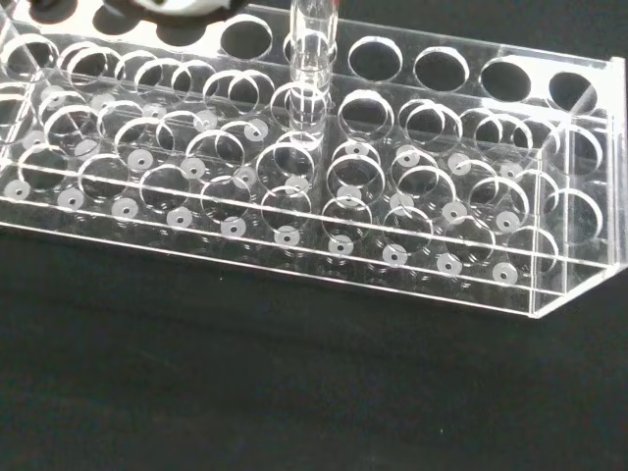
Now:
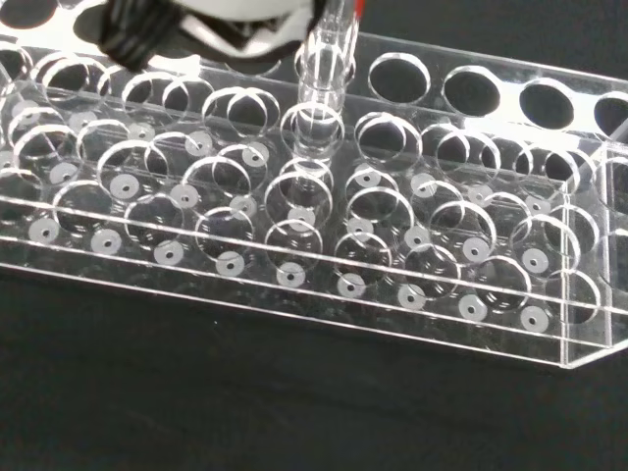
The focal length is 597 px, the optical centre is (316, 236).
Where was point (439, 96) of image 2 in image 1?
[410, 74]
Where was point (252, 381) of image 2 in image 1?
[253, 329]
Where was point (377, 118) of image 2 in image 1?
[357, 94]
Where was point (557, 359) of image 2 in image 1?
[526, 309]
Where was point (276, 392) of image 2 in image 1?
[274, 338]
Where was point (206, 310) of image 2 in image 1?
[213, 268]
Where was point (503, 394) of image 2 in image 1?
[476, 341]
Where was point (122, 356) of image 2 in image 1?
[140, 307]
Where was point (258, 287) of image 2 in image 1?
[258, 247]
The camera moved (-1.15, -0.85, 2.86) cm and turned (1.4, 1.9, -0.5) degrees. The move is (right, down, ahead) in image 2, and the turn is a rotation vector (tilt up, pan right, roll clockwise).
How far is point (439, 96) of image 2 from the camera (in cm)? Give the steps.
In image 1: (410, 74)
Lens distortion: small
With the camera's turn undone = (410, 74) rotated by (-1.4, -1.9, 0.5) degrees = (391, 91)
Parallax in x = 391 - 439 = -48 px
Pixels from centre = 391 - 316 = 75 px
Depth = (focal length * move right - pixels from centre * move ahead) / parallax = (597 * (-1.15) - 75 * 2.86) / (-48) = (-686.55 - 214.5) / (-48) = -901.05 / (-48) = 18.8 cm
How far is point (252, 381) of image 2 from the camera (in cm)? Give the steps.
In image 1: (253, 329)
Lens distortion: small
With the camera's turn undone = (253, 329) rotated by (-1.4, -1.9, 0.5) degrees = (232, 344)
Parallax in y = 344 - 381 = -37 px
Pixels from centre = 344 - 236 = 108 px
Depth = (focal length * move down - pixels from centre * move ahead) / parallax = (597 * (-0.85) - 108 * 2.86) / (-37) = (-507.45 - 308.88) / (-37) = -816.33 / (-37) = 22.1 cm
